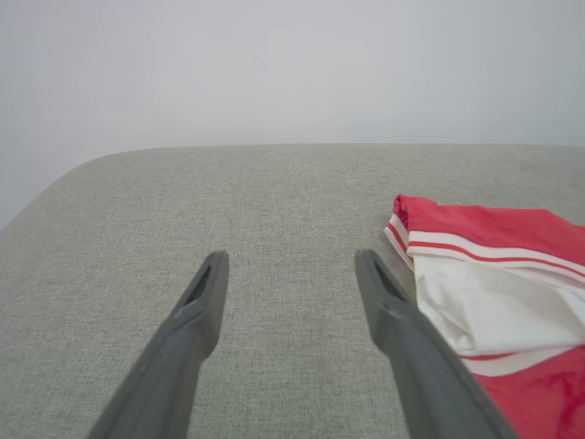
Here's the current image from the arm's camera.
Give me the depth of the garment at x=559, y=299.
That's 6.4 in.
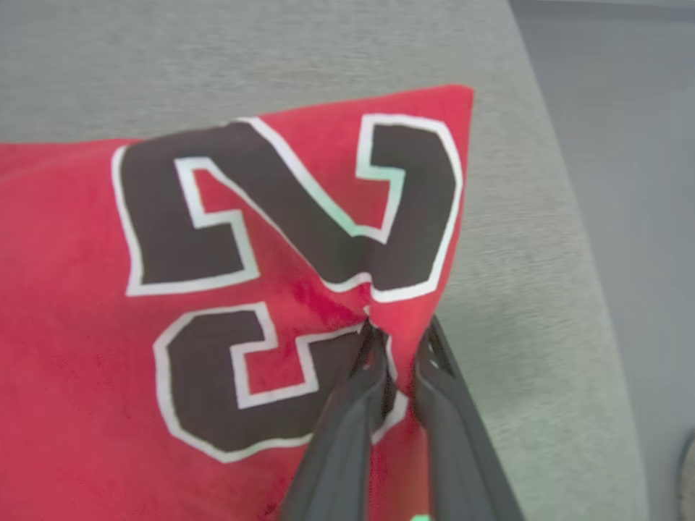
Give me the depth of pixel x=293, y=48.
That's 8.2 in.
